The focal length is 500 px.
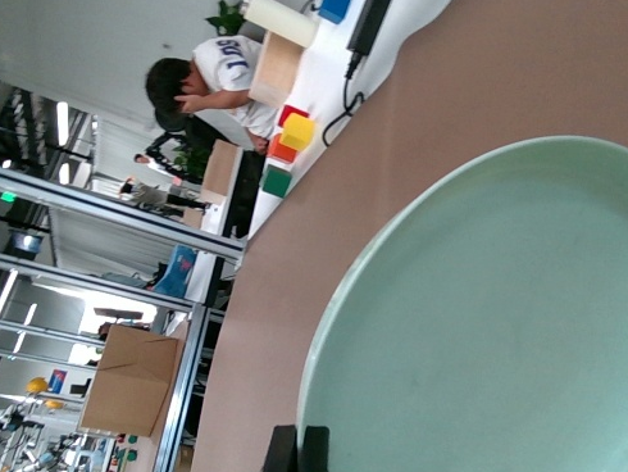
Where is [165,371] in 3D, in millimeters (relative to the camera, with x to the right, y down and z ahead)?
(-491, 451, 1644)

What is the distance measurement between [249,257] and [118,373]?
78.6 cm

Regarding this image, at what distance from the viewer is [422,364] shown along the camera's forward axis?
0.166 meters

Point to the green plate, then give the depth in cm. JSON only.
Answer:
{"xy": [524, 352], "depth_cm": 17.8}

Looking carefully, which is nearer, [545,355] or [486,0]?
[545,355]

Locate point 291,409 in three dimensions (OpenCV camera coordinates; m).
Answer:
(-0.027, 0.213, 0.597)

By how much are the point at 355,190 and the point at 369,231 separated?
0.308ft

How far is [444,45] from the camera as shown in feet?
1.720

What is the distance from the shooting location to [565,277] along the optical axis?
6.87 inches

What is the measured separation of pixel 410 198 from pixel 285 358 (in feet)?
1.033

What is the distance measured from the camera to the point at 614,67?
29.6 cm

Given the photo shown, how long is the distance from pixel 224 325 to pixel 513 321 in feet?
3.293

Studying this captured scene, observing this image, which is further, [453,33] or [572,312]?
[453,33]

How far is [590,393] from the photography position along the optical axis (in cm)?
18.6

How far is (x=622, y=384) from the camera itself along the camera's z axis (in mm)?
185

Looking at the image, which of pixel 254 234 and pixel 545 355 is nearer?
pixel 545 355

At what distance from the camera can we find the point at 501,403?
7.07 inches

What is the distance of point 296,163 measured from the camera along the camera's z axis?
96.5 cm
